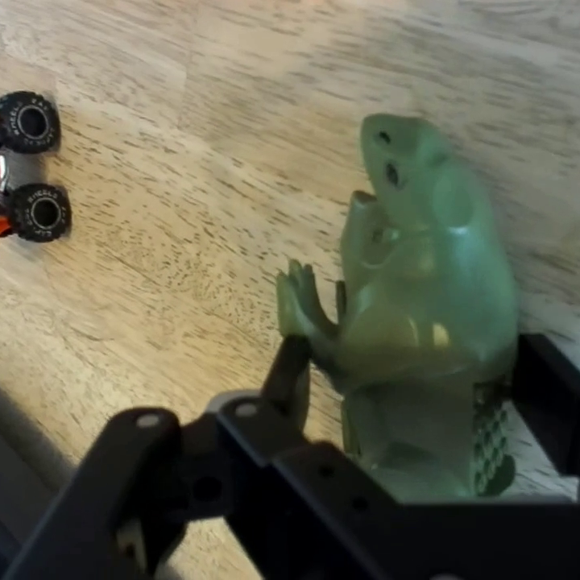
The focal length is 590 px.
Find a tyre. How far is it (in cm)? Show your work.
Position in the image: (26, 119)
Endpoints: (26, 91), (26, 153)
Span in pixels = 153 - 91 = 62 px
Real span ≈ 2.7 cm
Distance = focal length · real span / span in pixels = 590 · 2.7 / 62 = 25.7 cm
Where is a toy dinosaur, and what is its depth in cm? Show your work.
Position in the image: (416, 351)
Endpoints: (278, 308), (517, 308)
Span in pixels = 517 - 278 = 239 px
Real span ≈ 6.2 cm
Distance = focal length · real span / span in pixels = 590 · 6.2 / 239 = 15.3 cm
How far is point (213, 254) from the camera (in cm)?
23.6
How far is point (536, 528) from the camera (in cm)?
9.0
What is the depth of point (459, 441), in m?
0.149
